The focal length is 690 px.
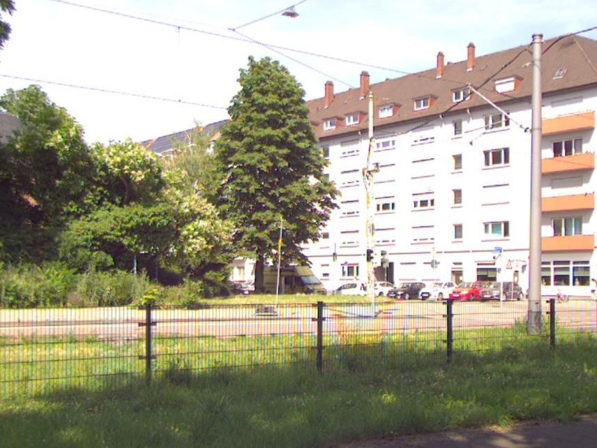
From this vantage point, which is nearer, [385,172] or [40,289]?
[40,289]

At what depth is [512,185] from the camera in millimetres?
56389

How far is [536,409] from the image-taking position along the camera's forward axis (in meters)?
7.23

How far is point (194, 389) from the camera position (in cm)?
822

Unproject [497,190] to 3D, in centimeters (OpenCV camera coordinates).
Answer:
(1616, -260, 5734)

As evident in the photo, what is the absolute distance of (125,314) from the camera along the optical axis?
26.0m

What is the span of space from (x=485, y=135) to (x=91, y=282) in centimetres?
3778

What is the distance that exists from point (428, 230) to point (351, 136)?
41.5ft

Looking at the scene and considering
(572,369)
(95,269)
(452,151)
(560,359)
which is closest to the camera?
(572,369)

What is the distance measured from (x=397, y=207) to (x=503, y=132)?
11595 millimetres

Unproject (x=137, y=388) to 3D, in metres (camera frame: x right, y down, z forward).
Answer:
(-1.96, 1.91, 8.12)

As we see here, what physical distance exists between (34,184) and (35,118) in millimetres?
3341

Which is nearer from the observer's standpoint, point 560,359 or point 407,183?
point 560,359

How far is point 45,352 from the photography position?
1256 cm

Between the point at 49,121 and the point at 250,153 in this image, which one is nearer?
the point at 49,121

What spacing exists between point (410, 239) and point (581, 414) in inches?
2203

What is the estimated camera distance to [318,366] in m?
10.3

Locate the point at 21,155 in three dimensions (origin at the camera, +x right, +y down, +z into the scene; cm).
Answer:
(-1516, -354, 3697)

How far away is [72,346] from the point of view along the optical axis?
45.4 ft

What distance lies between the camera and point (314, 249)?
70.7m

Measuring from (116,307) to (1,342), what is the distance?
47.0 feet

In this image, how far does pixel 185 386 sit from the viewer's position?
8.30m

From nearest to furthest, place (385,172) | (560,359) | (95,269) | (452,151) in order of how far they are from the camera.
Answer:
(560,359) → (95,269) → (452,151) → (385,172)
